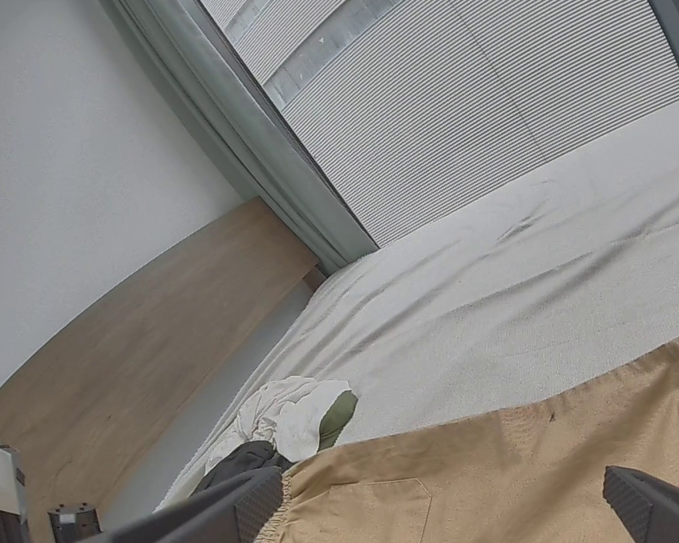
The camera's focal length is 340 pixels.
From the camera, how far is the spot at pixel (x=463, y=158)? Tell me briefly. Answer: 45.8 inches.
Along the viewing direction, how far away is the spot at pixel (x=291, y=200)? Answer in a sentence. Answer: It's roughly 56.3 inches from the lens.
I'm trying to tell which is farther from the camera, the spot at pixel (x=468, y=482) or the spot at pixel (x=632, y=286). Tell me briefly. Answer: The spot at pixel (x=632, y=286), I'd say.
